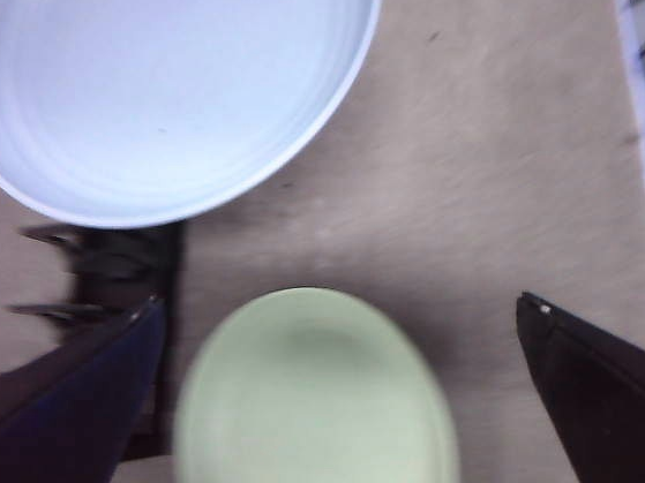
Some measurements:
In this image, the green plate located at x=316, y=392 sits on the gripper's left.
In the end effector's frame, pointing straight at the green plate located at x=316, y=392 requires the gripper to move down.
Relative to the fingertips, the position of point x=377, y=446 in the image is lower.
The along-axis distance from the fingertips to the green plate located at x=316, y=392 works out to 18.3 centimetres.
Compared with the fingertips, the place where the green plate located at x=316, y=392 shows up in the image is lower.
